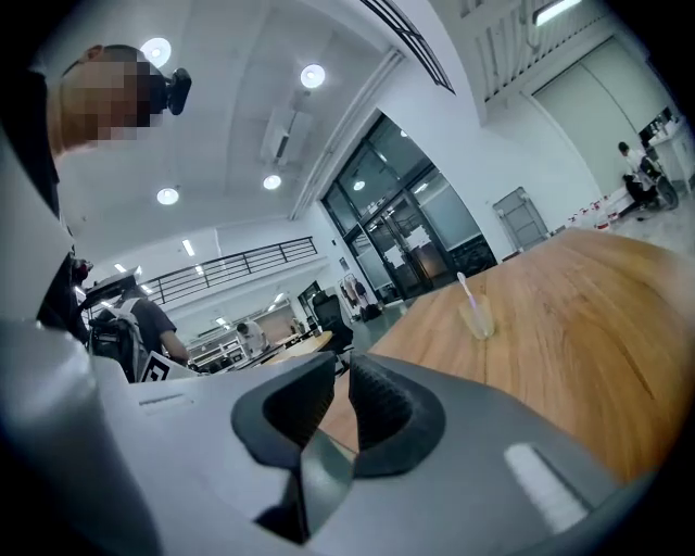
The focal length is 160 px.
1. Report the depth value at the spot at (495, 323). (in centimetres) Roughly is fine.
32 centimetres
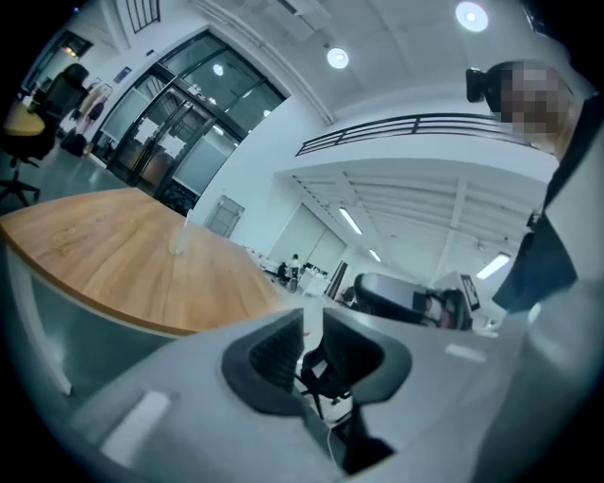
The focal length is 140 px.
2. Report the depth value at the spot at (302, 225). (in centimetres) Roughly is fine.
443 centimetres
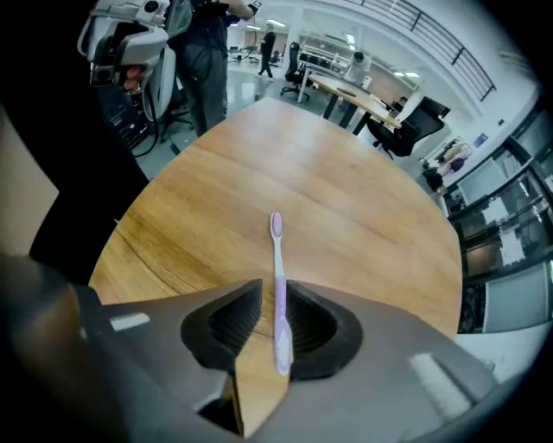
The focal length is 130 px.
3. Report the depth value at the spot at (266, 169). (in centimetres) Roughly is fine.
18 centimetres
